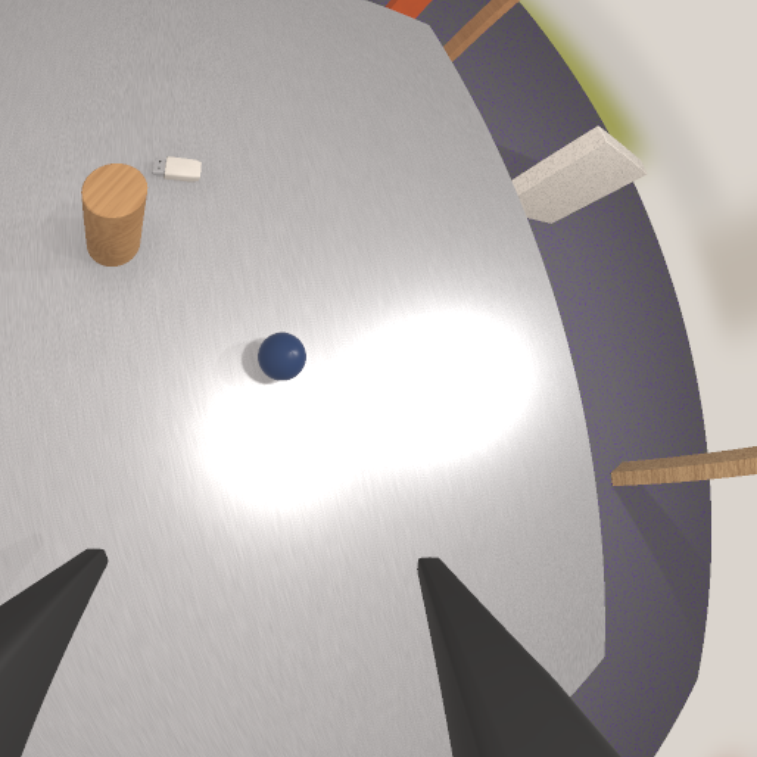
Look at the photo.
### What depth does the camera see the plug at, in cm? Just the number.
33.2

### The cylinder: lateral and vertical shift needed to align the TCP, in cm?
left by 12.5, then up by 10.9

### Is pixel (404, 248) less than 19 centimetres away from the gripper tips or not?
No

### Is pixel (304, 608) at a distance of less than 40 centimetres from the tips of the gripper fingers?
Yes

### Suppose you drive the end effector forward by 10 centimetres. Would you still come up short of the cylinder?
Yes

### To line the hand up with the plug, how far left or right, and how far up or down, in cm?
left by 12.3, then up by 16.2

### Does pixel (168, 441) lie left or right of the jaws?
left

